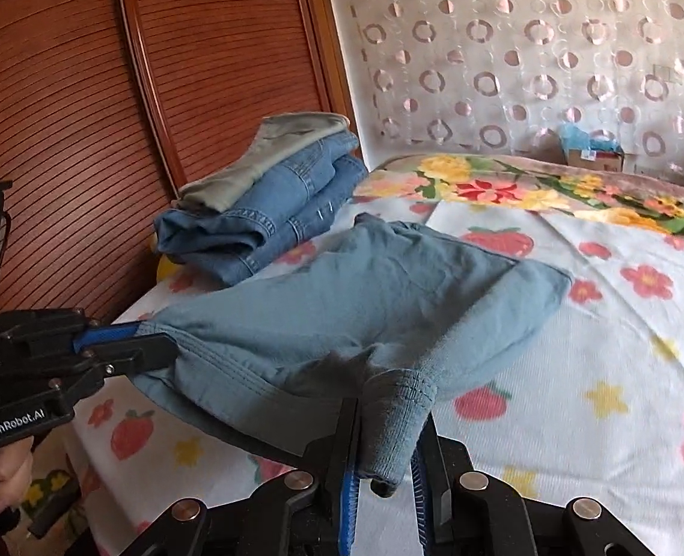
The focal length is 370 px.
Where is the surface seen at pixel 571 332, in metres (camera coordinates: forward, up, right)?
(0.251, -0.038, 0.176)

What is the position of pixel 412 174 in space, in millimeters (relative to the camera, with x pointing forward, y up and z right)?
(1435, 414, 270)

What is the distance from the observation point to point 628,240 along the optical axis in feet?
1.117

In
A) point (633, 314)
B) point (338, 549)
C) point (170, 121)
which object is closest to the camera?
point (338, 549)

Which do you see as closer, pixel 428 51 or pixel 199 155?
pixel 199 155

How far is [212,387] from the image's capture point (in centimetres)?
18.3

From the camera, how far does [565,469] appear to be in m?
0.166

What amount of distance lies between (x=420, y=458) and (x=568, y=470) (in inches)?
5.85

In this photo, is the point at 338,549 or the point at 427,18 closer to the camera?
the point at 338,549

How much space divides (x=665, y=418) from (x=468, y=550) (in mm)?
214

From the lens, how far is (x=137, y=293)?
943 mm

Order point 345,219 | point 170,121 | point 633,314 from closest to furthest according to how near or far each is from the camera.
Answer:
point 633,314
point 345,219
point 170,121

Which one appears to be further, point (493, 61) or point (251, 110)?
point (493, 61)

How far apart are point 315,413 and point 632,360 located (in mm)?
228

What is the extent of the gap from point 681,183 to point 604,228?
192.6cm

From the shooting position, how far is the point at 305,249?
464 mm

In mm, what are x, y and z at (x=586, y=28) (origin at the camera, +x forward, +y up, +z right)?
(1374, 1402, 1232)

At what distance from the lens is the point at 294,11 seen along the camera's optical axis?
1188 millimetres

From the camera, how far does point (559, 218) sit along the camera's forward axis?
1.341 ft

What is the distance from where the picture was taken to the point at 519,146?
1.985 metres

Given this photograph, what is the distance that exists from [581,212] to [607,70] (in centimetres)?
121.7

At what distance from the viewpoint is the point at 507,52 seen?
171.0cm

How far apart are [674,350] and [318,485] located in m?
0.292
